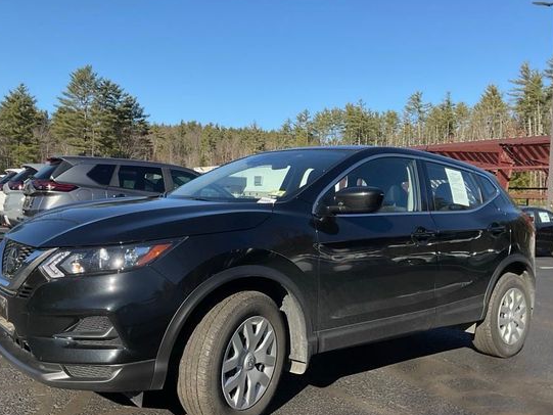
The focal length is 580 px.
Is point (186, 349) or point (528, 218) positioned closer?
point (186, 349)

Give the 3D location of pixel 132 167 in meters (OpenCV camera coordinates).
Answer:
(-2.54, -0.71, 10.07)

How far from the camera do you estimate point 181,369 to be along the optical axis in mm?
3206

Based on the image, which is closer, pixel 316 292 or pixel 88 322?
pixel 88 322

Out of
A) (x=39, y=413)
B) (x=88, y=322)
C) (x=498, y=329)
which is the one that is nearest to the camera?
(x=88, y=322)

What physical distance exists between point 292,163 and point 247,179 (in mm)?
372

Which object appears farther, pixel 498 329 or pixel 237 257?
pixel 498 329

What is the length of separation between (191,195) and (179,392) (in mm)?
1566

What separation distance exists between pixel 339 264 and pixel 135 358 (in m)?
1.46

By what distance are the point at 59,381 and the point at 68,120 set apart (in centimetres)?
6119

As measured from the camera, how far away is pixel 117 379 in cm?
297

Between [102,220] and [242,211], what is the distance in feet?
2.73

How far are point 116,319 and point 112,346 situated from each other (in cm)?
14

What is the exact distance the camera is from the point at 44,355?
3.02m

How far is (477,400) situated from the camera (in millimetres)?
4196

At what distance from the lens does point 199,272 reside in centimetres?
316

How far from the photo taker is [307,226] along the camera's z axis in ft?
12.1

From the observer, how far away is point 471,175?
5.41m

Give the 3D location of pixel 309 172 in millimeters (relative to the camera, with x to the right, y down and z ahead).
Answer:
(237, -256, 4171)

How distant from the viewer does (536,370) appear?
16.4 feet

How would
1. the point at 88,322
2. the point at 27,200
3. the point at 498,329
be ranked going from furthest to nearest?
the point at 27,200
the point at 498,329
the point at 88,322

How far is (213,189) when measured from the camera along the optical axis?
441 centimetres

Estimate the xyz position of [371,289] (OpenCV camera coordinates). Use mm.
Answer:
(654, 567, 3986)
